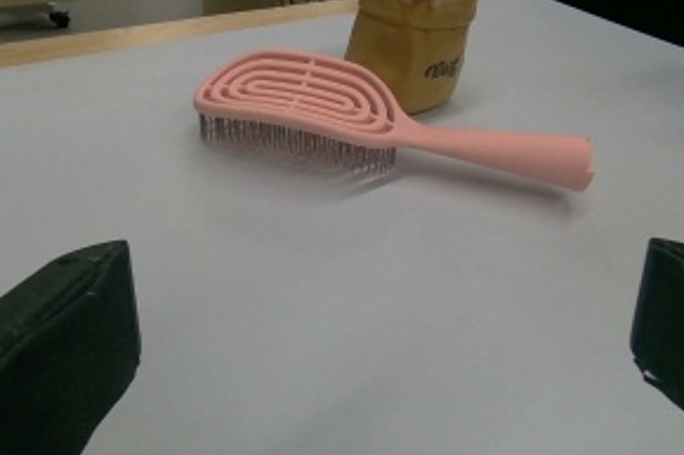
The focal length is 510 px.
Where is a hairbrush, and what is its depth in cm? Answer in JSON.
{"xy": [326, 104], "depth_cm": 27.9}
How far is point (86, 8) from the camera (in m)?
2.059
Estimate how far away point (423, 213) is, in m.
0.267
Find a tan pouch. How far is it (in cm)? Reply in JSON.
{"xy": [425, 38], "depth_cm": 31.5}
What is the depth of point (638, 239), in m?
0.270
